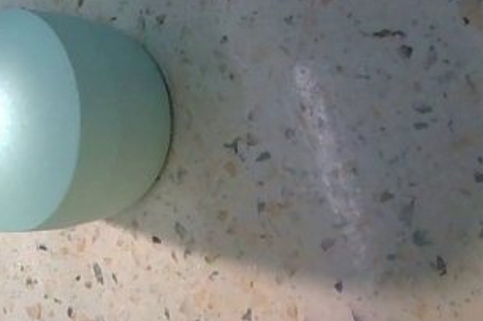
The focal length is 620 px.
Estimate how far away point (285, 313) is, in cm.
10.8
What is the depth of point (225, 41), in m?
0.113
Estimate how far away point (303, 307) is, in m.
0.106
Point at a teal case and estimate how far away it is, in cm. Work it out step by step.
Position in the image: (37, 119)
Endpoints: (35, 13), (35, 228)
Size in the image = 228 - 13 = 215 px
True size ≈ 3.6 cm
Depth = focal length * true size / size in the image = 620 * 3.6 / 215 = 10.4 cm
